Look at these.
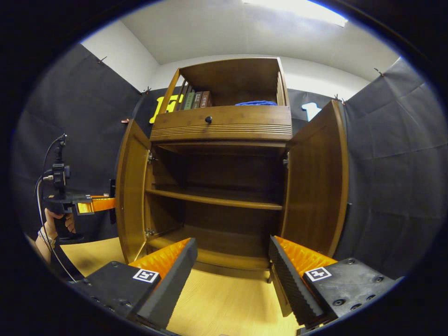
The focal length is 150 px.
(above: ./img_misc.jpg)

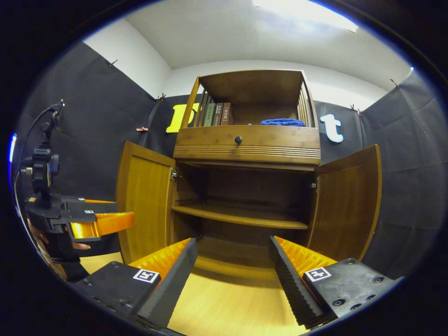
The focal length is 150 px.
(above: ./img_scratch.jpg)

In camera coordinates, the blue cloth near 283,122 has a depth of 562 millimeters.
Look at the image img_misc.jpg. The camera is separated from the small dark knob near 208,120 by 503 millimeters.
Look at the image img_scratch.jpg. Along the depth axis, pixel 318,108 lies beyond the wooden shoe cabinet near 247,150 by 490 millimeters.
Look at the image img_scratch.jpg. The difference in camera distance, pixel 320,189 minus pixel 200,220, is -458 millimeters.
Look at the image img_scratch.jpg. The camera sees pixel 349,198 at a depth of 222 millimeters.
